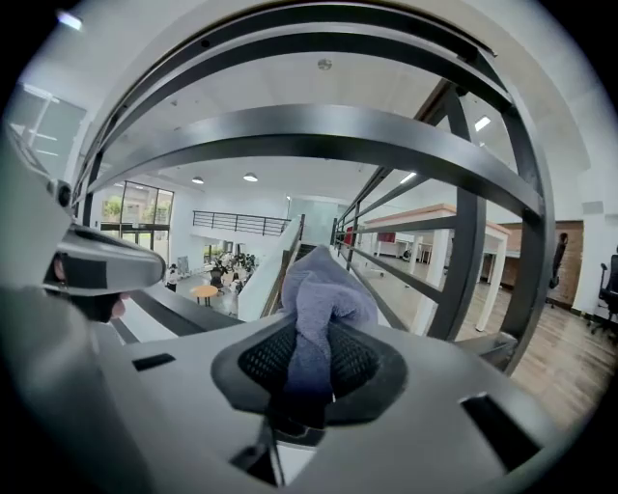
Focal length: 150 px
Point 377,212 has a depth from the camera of 590 cm.
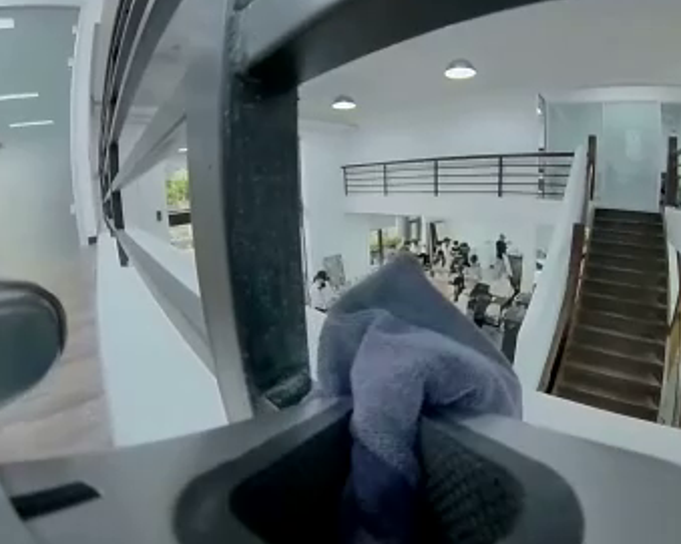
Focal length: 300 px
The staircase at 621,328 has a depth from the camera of 286 cm.
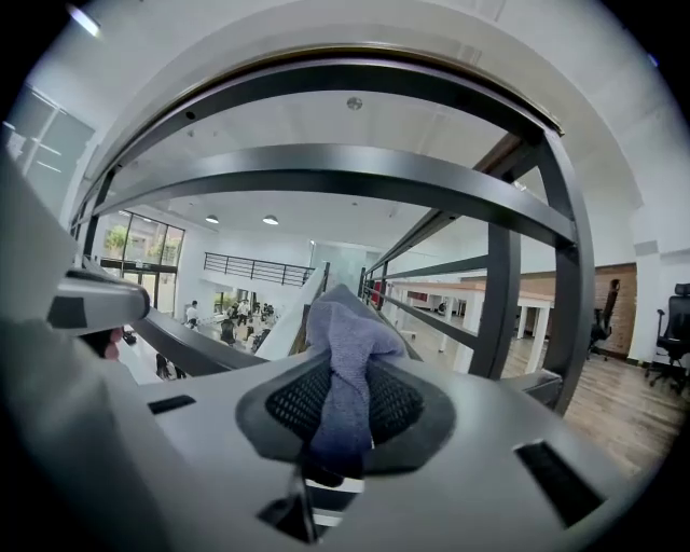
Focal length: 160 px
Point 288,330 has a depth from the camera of 324 cm.
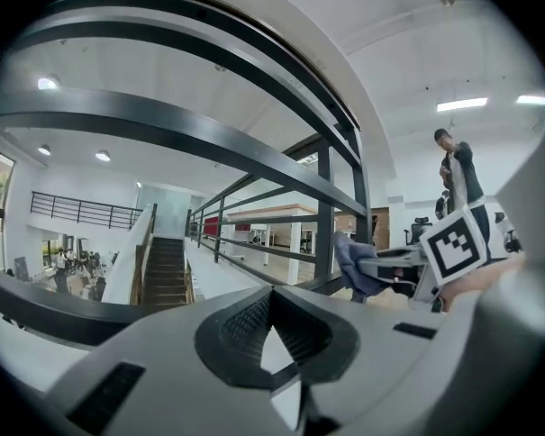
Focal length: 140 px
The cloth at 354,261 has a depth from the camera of 23 cm.
